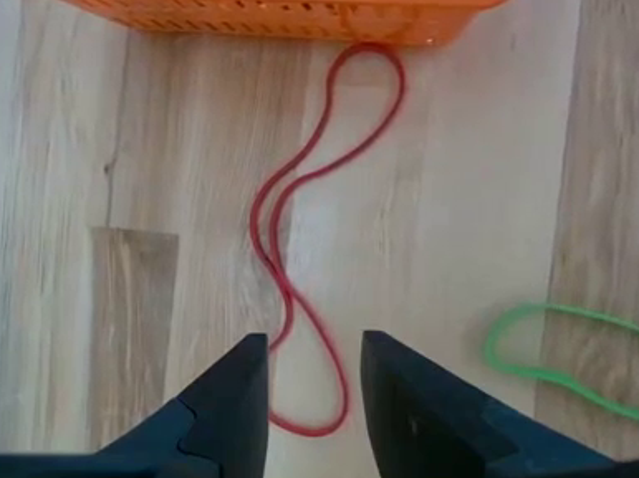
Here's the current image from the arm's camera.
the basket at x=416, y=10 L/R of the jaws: Right.
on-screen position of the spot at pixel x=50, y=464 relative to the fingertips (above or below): Below.
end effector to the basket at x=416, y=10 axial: 0.06 m.
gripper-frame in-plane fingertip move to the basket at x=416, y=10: Right by 0.03 m; up by 0.07 m.
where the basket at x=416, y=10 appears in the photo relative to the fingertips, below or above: Above.
